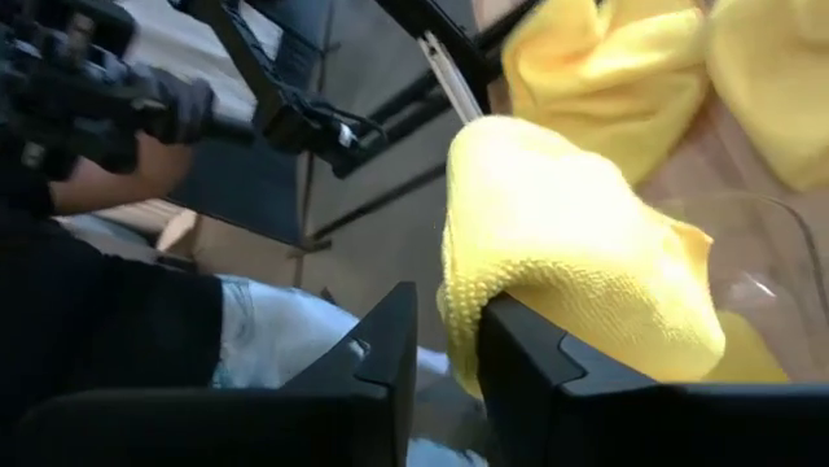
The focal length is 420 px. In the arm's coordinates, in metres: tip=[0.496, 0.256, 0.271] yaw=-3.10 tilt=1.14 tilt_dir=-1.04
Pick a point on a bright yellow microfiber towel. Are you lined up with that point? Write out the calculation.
Bright yellow microfiber towel: pixel (605, 62)
Where the gripper would land, going straight down: (729, 423)
Error right in the image ~ 0.019 m (measured parallel to the ground, though from here the point appears left of the landing spot)
Error up in the image ~ 0.289 m
Image right, in the arm's axes = (cos(yaw), sin(yaw)) = (cos(-3.10), sin(-3.10)) = (-0.999, -0.042)
Image up, in the arm's axes = (-sin(yaw), cos(yaw)) = (0.042, -0.999)
Move = error right * image right + error up * image up = 0.019 * (-0.999, -0.042) + 0.289 * (0.042, -0.999) = (-0.007, -0.290) m
Goal = tip + move = (0.496, 0.256) + (-0.007, -0.290) = (0.489, -0.034) m
Length of the move = sqrt((-0.007)**2 + (-0.290)**2) = 0.290 m
Lined up (within 0.02 m)? 0.290 >= 0.02, so no
